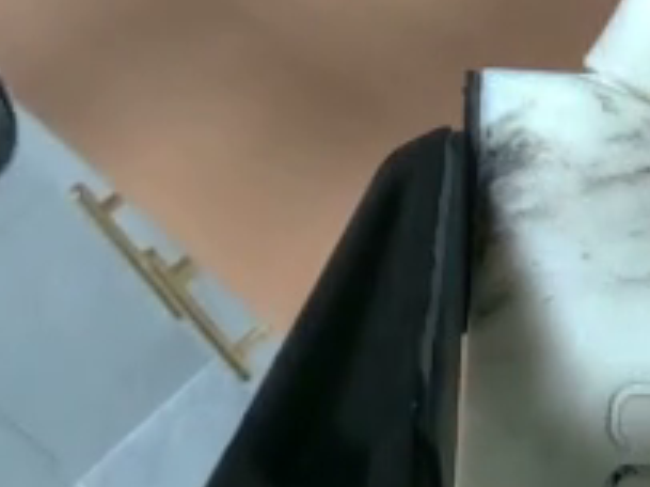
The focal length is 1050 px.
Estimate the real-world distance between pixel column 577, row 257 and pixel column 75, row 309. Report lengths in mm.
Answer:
Approximately 1177 millimeters
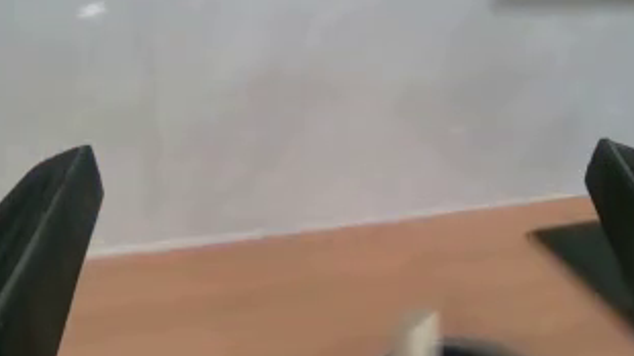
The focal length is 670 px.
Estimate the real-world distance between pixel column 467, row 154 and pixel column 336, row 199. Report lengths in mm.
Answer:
Approximately 218 millimeters
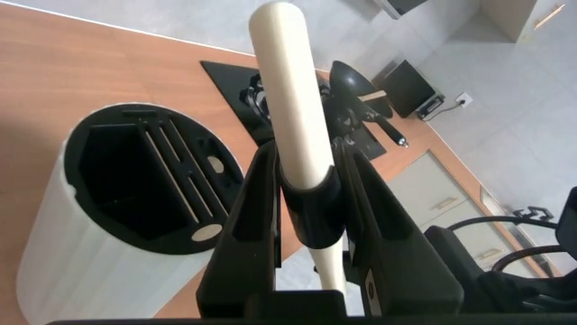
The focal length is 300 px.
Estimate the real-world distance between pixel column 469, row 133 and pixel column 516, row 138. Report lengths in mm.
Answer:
Approximately 226 millimeters
